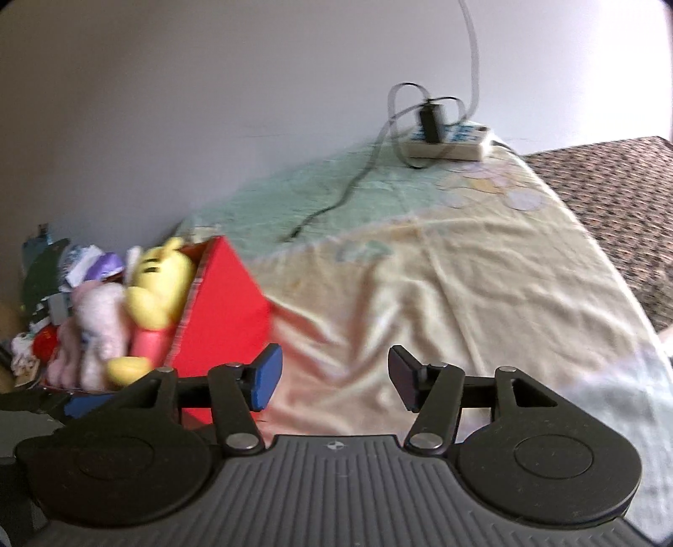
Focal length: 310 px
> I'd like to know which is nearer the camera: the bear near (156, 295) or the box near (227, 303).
The bear is nearer.
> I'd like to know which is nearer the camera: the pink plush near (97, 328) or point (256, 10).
The pink plush near (97, 328) is nearer.
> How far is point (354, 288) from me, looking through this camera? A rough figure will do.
It's 38cm away.
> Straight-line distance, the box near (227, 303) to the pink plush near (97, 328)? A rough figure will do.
It comes to 14cm.
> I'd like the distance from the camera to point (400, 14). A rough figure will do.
46cm, roughly.
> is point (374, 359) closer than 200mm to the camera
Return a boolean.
false
